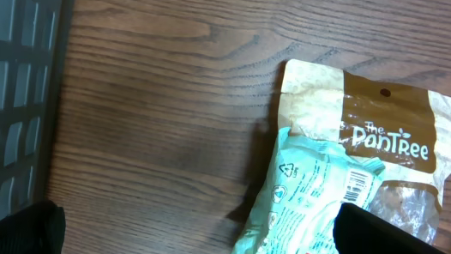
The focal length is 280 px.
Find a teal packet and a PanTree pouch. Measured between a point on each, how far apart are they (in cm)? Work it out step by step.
Teal packet: at (316, 178), depth ~ 18.0 cm
PanTree pouch: at (394, 122), depth ~ 19.5 cm
Gap in the image plane ~ 7.2 cm
Depth gap = 19.5 - 18.0 = 1.5 cm
Distance = sqrt(gap in the image plane**2 + depth gap**2) = sqrt(7.2**2 + 1.5**2) = 7.4 cm
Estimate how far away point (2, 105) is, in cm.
15.0
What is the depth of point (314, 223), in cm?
19.1
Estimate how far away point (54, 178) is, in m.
0.25
